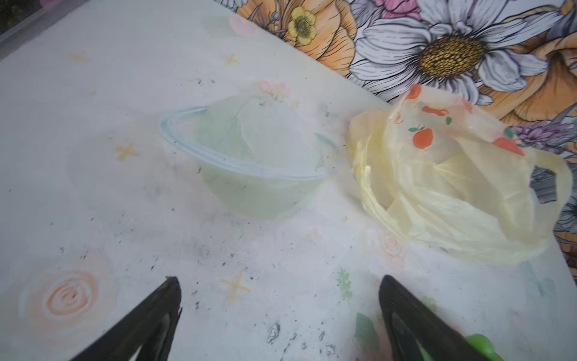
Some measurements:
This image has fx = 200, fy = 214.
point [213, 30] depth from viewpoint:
36.1 centimetres
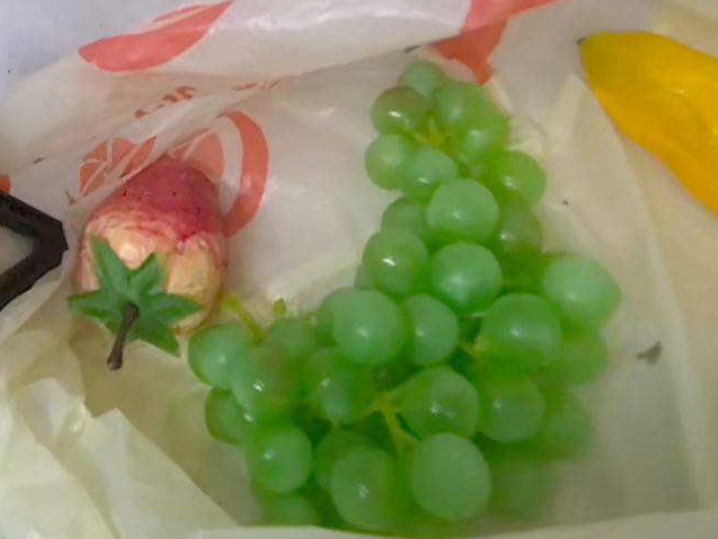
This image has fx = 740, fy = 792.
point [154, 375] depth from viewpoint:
24.1 centimetres
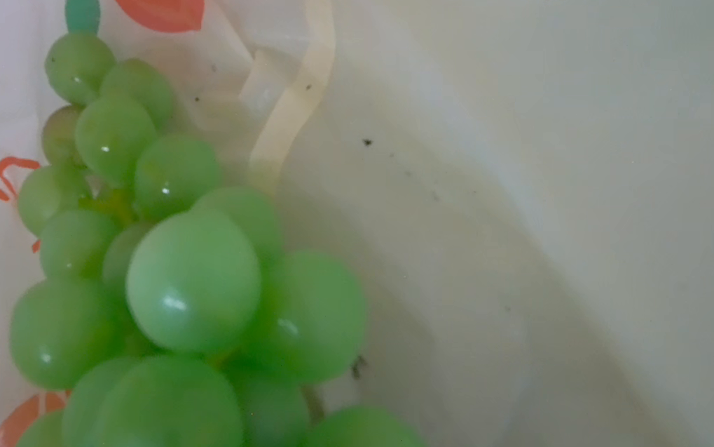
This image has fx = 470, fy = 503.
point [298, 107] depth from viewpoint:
11.2 centimetres
